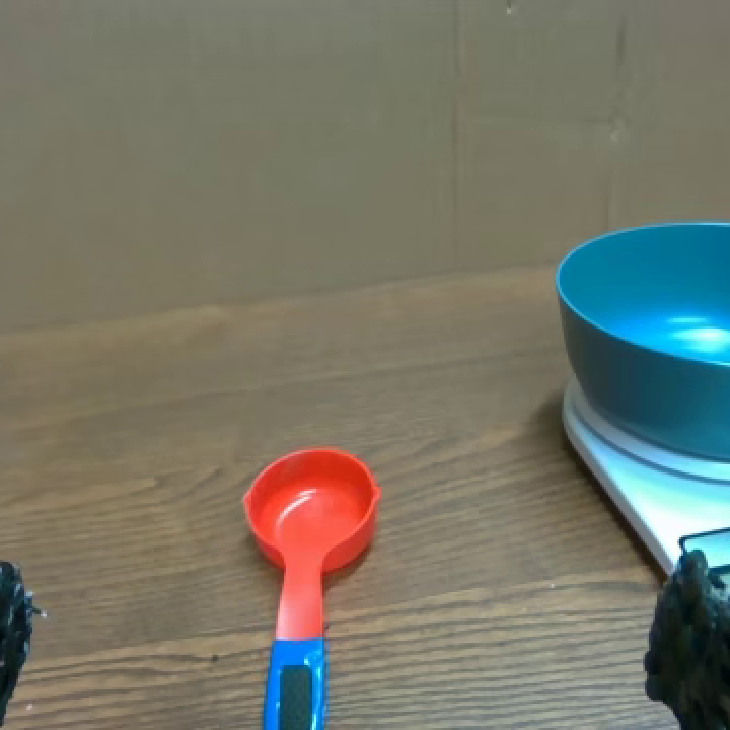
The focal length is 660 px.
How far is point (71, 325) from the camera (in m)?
0.607
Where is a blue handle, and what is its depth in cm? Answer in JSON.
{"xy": [297, 670], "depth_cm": 25.7}
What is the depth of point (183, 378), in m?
0.503
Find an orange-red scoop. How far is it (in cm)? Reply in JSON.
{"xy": [315, 493], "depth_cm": 34.6}
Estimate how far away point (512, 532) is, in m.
0.332
